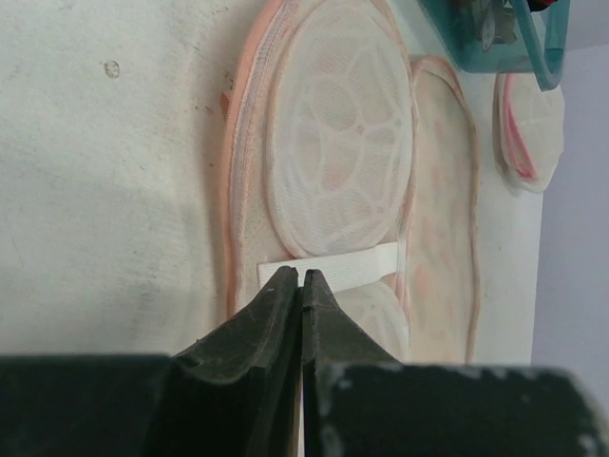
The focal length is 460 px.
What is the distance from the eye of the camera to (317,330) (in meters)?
0.09

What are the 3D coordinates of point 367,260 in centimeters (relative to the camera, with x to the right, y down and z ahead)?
(4.0, 2.0, 28.9)

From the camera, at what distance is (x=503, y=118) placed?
52.9cm

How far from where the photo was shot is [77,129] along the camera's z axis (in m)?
0.17

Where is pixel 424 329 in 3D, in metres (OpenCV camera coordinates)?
(0.101, 0.084, 0.379)

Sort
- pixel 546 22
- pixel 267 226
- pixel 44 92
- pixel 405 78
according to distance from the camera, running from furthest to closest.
pixel 546 22 → pixel 405 78 → pixel 267 226 → pixel 44 92

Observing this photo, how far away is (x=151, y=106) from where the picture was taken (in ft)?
0.62

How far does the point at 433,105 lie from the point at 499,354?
1.139 feet

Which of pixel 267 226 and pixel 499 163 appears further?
pixel 499 163

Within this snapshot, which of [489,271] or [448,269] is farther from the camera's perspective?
[489,271]

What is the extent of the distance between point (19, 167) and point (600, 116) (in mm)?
898

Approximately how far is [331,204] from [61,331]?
0.16 meters

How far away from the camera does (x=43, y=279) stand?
15.9cm

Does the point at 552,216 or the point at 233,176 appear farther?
the point at 552,216

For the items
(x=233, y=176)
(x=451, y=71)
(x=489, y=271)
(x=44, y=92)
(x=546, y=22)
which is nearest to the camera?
(x=44, y=92)

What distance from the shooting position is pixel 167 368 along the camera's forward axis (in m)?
0.04

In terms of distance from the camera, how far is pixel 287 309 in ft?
0.35

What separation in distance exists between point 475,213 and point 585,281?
389 mm

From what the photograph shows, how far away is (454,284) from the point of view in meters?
0.44

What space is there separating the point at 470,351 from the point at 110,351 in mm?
384

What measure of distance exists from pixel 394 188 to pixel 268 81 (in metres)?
0.14

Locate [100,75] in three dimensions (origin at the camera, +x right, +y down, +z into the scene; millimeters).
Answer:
(-76, -58, 173)

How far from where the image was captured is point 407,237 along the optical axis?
333 mm
